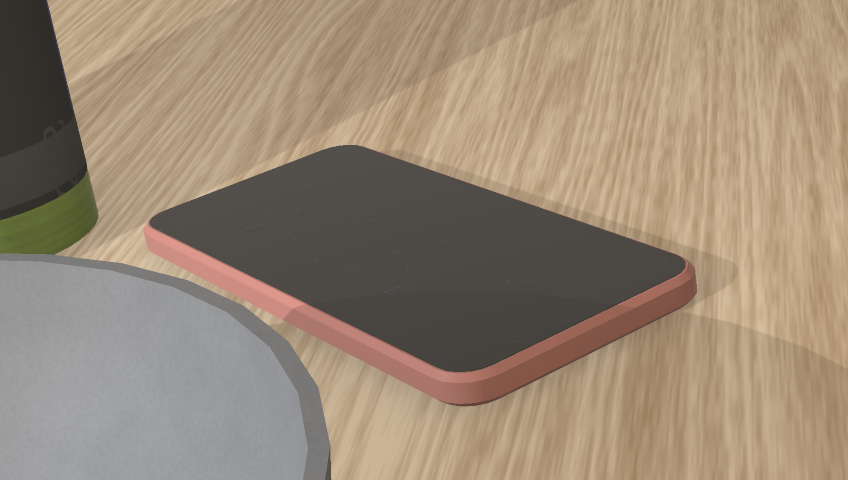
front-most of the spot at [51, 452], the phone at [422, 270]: spot at [51, 452]
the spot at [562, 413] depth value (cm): 36
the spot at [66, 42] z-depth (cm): 70
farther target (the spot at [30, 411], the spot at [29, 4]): spot at [29, 4]
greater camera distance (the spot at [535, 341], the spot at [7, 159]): spot at [7, 159]
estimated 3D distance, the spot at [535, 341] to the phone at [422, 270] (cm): 5
